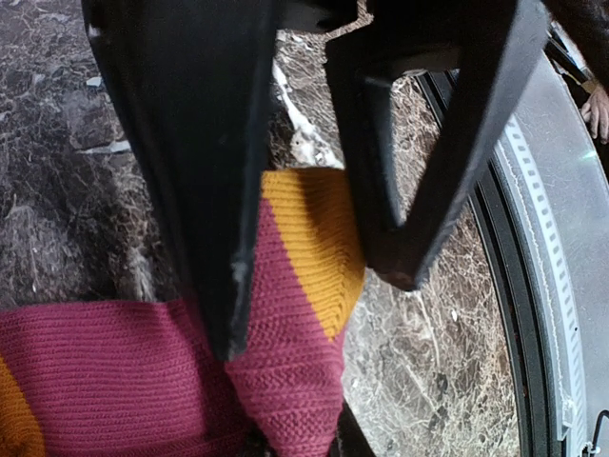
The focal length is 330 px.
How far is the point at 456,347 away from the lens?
0.136 meters

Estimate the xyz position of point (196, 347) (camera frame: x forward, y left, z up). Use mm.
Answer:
(83, 28, -32)

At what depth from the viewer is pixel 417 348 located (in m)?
0.127

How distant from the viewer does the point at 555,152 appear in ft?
0.869

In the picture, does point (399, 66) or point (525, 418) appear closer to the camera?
point (399, 66)

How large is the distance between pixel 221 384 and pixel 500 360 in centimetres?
15.5

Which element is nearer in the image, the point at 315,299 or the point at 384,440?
the point at 315,299

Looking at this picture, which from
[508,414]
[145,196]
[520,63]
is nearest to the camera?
[520,63]

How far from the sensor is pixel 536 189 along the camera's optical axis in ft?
0.697

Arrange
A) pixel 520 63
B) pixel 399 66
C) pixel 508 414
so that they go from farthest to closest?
pixel 508 414 > pixel 399 66 > pixel 520 63

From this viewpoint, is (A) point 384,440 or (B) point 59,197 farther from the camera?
(A) point 384,440

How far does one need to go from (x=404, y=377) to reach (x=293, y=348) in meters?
0.077

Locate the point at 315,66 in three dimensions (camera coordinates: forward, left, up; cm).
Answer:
(14.5, -0.9, 8.0)

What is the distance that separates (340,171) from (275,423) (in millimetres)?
67

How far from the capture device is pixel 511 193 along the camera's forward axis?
0.194m

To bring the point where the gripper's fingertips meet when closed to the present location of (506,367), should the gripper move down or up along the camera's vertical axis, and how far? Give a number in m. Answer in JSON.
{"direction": "down", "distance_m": 0.025}

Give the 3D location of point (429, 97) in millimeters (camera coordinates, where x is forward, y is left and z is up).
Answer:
(180, -82, 82)

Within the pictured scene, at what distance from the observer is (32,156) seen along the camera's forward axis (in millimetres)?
83

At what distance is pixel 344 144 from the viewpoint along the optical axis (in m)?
0.089

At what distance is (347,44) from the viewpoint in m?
0.083

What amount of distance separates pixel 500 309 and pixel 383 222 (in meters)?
0.129

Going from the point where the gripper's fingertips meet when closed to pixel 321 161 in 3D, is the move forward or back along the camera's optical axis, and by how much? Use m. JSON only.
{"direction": "forward", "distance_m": 0.038}

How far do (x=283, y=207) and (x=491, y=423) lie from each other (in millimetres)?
168

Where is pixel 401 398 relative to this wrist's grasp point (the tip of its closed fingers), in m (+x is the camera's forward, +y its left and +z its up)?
(0.024, -0.040, -0.015)

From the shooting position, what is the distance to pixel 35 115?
0.086m

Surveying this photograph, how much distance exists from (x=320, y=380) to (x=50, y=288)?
0.081 m

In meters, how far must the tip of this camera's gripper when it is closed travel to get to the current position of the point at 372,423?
0.038
